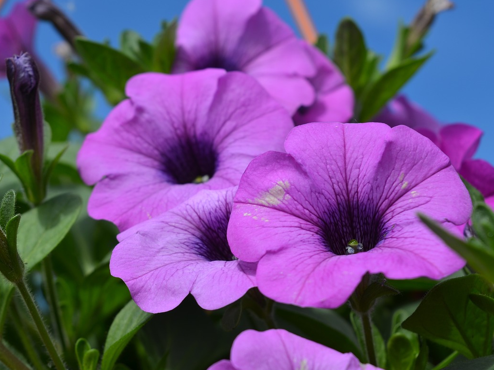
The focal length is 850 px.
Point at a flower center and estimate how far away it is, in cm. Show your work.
Position in the image: (351, 228)
Edges: (317, 233), (383, 223)
Apparent size = √((383 − 317)² + (233 − 223)²) = 67 px
Real size ≈ 1.8 cm
Depth = focal length × real size ÷ apparent size = 850 × 1.8 ÷ 67 = 22.8 cm
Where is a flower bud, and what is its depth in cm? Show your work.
Position in the image: (26, 106)
Edges: (20, 55), (37, 176)
Apparent size = √((37 − 20)² + (176 − 55)²) = 122 px
Real size ≈ 4.0 cm
Depth = focal length × real size ÷ apparent size = 850 × 4.0 ÷ 122 = 27.9 cm
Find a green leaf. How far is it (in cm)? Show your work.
Position in the image: (455, 317)
Edges: (421, 302), (493, 333)
Apparent size = √((493 − 421)² + (333 − 302)²) = 78 px
Real size ≈ 2.1 cm
Depth = focal length × real size ÷ apparent size = 850 × 2.1 ÷ 78 = 22.9 cm
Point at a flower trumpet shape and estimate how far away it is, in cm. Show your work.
Position in the image: (346, 212)
Edges: (227, 236), (463, 187)
Apparent size = √((463 − 227)² + (236 − 187)²) = 241 px
Real size ≈ 6.2 cm
Depth = focal length × real size ÷ apparent size = 850 × 6.2 ÷ 241 = 21.9 cm
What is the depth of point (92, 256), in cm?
36.3
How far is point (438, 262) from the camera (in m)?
0.195
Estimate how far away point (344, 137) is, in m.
0.223
